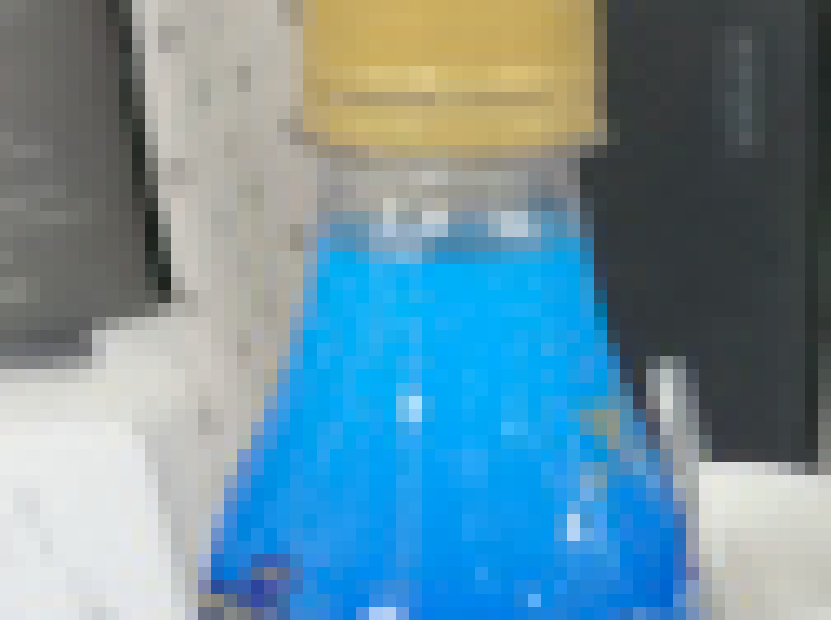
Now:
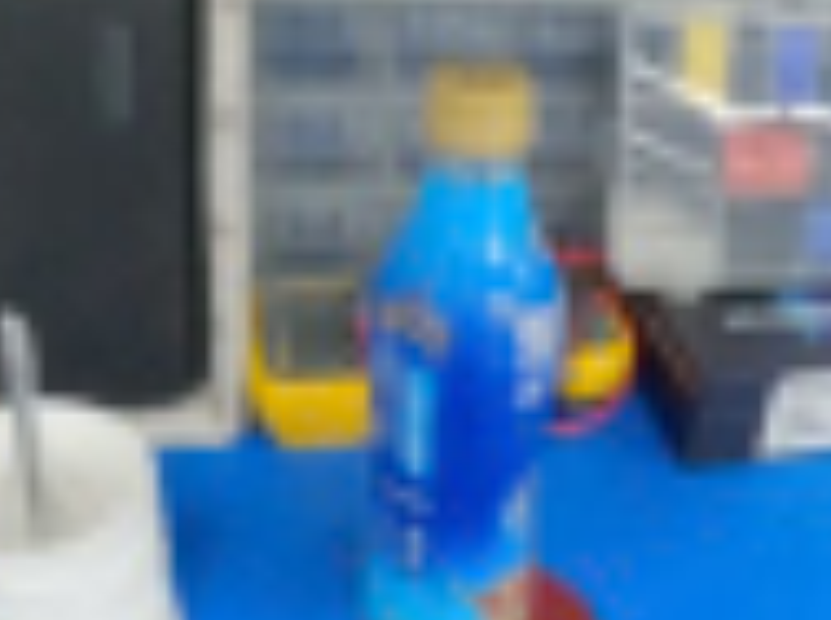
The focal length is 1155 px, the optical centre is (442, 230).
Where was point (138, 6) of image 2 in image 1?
[764, 13]
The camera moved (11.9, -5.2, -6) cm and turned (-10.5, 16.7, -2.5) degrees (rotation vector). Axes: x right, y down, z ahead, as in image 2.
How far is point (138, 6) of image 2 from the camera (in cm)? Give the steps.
Match in image 1: (764, 13)
Lens distortion: too large to triangulate
Estimated depth: about 42.2 cm
